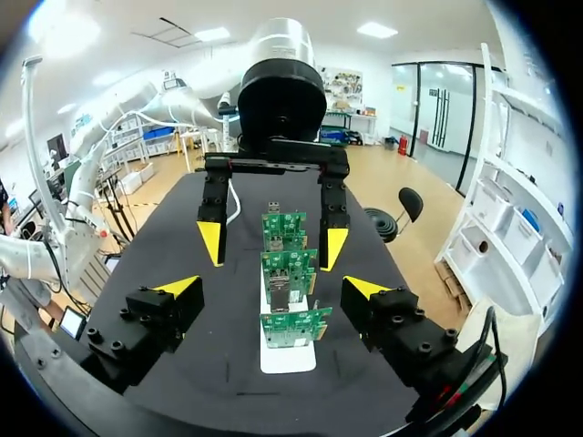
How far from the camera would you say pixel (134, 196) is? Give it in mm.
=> 2369 mm.
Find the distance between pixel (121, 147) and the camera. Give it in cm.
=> 230.3 cm.
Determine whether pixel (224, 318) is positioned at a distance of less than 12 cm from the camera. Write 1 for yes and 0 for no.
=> 0
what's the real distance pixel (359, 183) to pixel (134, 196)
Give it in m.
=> 3.315 m.
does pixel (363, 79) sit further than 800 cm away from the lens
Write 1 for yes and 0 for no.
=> 0
